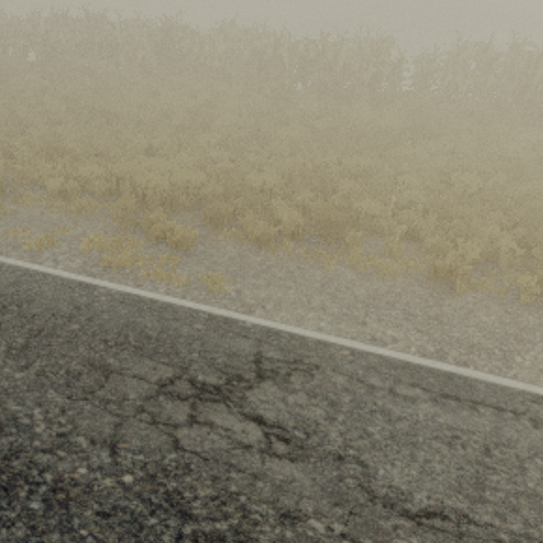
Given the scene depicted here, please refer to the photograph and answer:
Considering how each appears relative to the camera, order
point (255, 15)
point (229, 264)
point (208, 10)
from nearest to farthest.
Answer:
point (229, 264), point (255, 15), point (208, 10)

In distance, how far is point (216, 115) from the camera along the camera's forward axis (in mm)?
15991

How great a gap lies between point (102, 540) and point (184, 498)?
78 cm

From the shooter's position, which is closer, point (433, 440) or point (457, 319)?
point (433, 440)

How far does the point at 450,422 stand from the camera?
20.3 feet

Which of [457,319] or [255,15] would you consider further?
[255,15]

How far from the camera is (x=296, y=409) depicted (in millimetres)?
6170

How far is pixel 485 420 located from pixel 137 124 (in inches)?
495

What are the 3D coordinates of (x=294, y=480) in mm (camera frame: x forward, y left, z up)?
(5257, -199, -1895)

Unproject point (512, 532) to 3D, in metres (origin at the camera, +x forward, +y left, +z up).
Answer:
(4.93, -1.97, -2.17)

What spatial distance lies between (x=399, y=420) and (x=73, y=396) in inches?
134

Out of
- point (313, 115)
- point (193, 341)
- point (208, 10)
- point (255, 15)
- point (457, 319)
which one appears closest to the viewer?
point (193, 341)

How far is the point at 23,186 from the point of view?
12.1 m

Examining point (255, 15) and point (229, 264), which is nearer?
point (229, 264)

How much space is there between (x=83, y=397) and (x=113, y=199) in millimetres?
6338

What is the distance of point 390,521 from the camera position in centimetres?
493

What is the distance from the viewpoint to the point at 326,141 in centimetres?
1514

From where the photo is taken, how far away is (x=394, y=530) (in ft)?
15.9

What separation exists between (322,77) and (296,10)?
25.0m

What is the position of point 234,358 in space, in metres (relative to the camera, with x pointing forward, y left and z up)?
(6.93, 0.45, -1.04)

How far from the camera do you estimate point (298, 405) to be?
6.23 meters

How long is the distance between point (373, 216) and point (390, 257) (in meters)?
1.77
